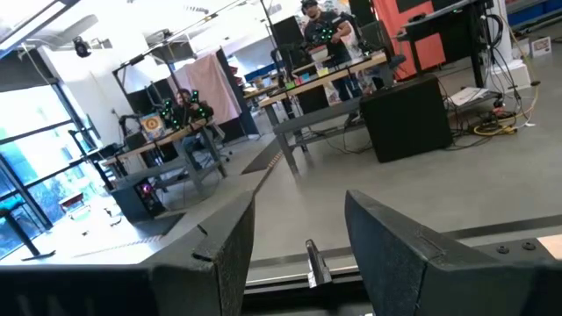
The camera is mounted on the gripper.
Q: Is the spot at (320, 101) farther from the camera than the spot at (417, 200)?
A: yes
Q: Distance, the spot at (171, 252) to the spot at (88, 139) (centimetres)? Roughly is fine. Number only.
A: 493
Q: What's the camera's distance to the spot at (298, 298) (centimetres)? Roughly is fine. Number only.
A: 32
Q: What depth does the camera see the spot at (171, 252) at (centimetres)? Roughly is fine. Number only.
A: 6
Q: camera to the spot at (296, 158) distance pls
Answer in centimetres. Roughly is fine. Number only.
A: 342
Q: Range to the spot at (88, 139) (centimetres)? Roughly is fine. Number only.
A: 412
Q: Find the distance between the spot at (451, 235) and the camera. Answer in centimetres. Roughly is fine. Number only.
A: 143
